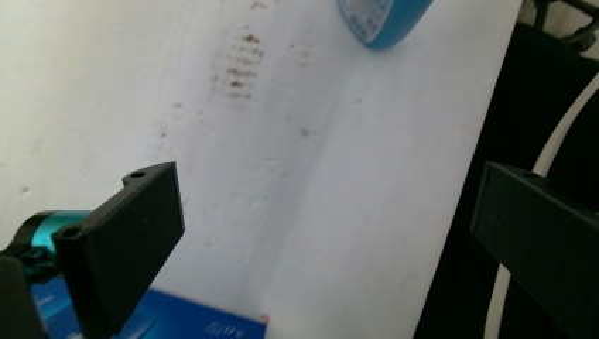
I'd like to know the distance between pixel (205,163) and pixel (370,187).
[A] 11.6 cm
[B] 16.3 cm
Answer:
B
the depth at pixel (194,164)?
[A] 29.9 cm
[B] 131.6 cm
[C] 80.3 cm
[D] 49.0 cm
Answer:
A
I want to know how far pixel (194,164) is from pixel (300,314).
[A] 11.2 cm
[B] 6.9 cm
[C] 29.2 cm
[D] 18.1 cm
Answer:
D
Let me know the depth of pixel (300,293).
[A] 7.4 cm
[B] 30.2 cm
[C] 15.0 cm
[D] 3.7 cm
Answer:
B
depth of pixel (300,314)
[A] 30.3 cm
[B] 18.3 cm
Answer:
A
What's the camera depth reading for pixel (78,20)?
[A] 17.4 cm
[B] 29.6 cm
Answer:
B
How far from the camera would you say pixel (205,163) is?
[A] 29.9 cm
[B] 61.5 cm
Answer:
A
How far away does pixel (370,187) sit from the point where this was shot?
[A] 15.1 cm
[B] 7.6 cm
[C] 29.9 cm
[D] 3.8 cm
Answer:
C
